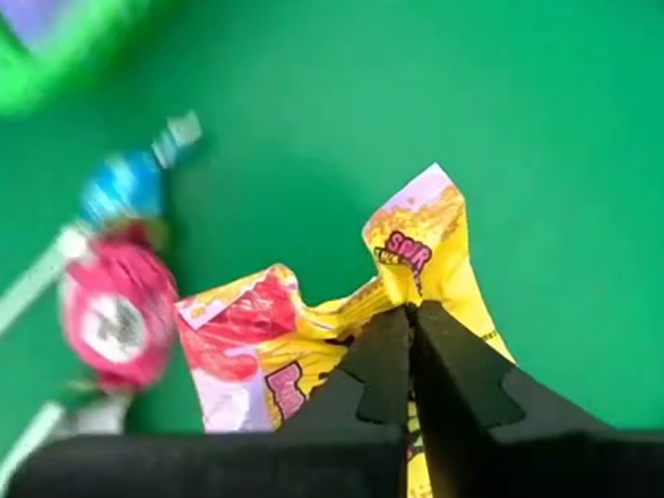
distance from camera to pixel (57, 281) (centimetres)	16.5
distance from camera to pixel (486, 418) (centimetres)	6.1
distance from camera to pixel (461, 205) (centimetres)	10.2
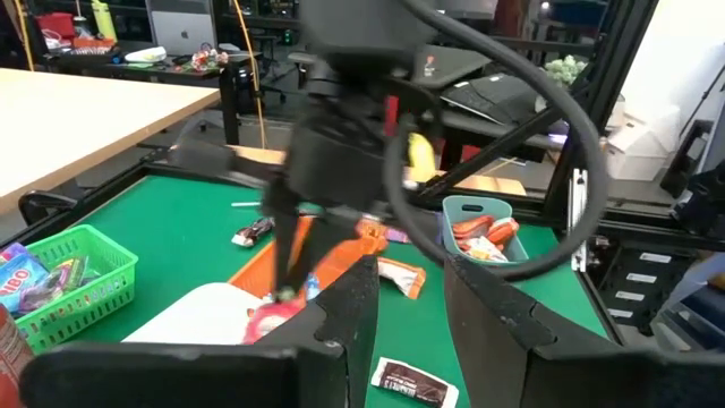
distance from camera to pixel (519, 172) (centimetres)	83.8
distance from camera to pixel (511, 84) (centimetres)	106.6
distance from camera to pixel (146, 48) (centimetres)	205.8
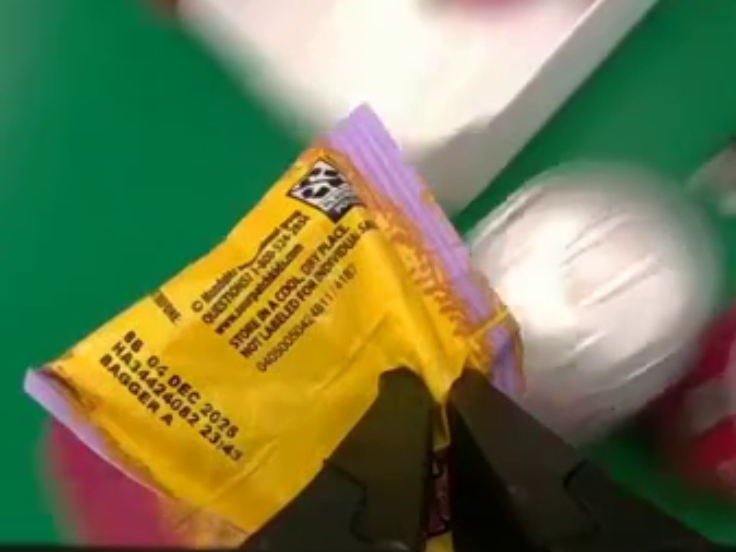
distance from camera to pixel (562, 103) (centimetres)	31.1
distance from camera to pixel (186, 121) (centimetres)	36.5
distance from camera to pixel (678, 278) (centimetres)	17.1
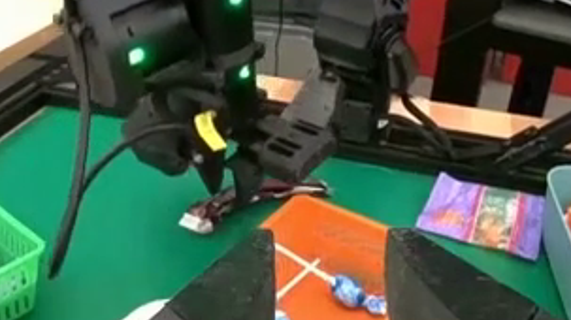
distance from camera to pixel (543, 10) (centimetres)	88.1
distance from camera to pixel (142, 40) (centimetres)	35.9
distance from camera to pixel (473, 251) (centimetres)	51.2
